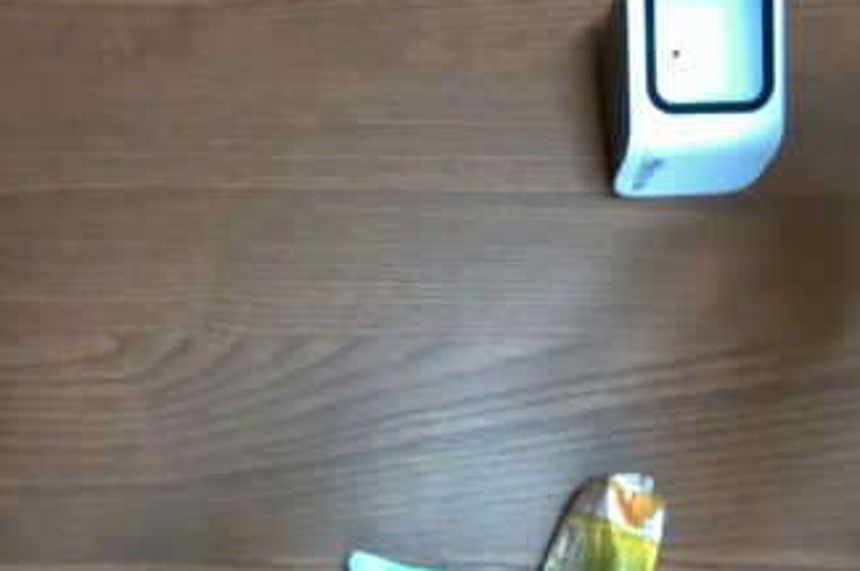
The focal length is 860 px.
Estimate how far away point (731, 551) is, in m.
0.483
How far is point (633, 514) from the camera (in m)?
0.425
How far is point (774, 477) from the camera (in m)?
0.494
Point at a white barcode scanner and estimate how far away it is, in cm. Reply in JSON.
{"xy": [691, 64], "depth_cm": 46.6}
